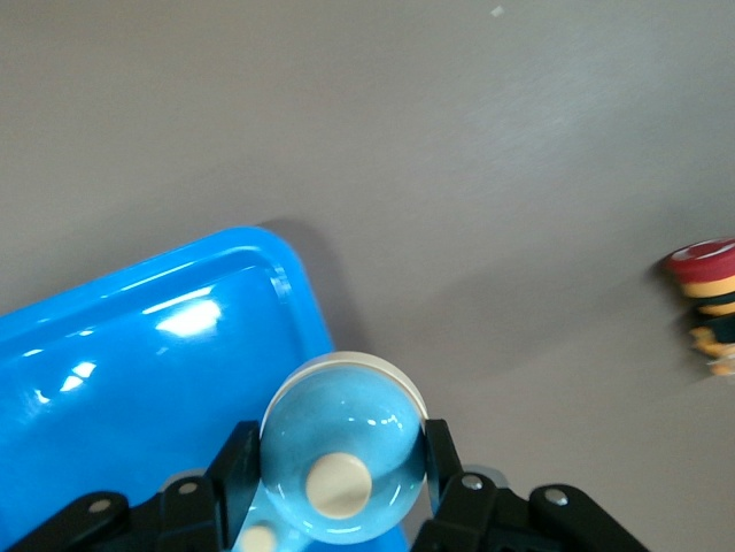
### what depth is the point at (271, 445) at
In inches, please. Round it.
Approximately 5in.

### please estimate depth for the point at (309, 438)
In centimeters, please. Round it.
13cm or so.

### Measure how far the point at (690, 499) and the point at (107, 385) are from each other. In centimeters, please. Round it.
Estimated: 39cm.

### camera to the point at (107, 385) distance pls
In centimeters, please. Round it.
30cm or so.

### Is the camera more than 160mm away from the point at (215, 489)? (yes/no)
No.

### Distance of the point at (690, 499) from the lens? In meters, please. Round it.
Somewhere near 0.29m.

